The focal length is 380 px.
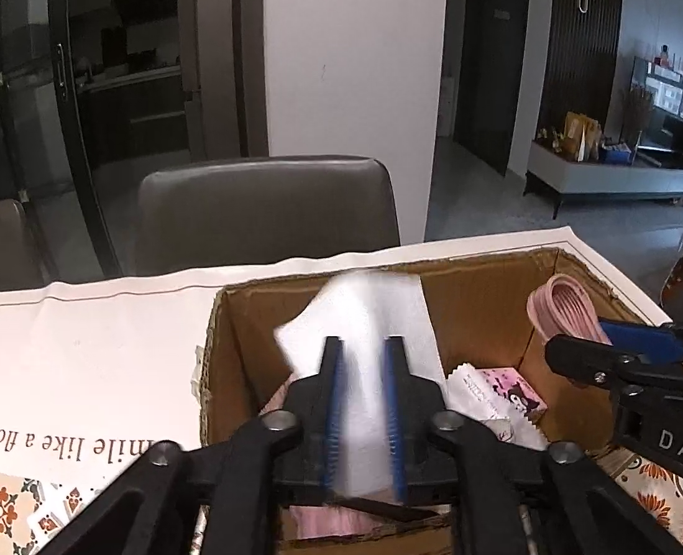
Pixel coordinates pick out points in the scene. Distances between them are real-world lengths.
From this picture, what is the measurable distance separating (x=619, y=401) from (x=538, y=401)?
0.197m

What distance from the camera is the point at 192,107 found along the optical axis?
4.175 ft

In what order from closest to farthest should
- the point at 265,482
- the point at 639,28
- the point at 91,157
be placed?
1. the point at 265,482
2. the point at 639,28
3. the point at 91,157

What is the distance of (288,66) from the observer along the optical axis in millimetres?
1040

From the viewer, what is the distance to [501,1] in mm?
2097

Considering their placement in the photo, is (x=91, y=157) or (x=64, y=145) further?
(x=91, y=157)

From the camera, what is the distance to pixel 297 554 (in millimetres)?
101

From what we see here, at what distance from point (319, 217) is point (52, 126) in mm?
1305

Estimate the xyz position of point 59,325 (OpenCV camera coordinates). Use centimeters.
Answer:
(-35.1, 6.6, 37.8)

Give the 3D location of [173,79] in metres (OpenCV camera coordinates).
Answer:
(-1.369, -1.538, 2.536)

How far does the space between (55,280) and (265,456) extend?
1.881 meters

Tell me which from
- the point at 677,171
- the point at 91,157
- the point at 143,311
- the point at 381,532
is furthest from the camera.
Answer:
the point at 91,157

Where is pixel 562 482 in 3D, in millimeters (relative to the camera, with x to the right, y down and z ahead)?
(44, 43, 60)

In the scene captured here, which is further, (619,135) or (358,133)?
(619,135)

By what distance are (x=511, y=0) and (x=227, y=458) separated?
3008 mm

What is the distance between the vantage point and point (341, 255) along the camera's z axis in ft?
1.615

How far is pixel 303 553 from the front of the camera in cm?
10.1

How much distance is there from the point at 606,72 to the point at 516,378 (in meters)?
2.742

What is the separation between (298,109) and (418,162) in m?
0.474

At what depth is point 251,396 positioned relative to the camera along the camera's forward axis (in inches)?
9.81

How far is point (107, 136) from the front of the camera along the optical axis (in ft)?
8.739

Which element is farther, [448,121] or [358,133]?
[448,121]

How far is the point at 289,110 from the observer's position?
3.702 ft
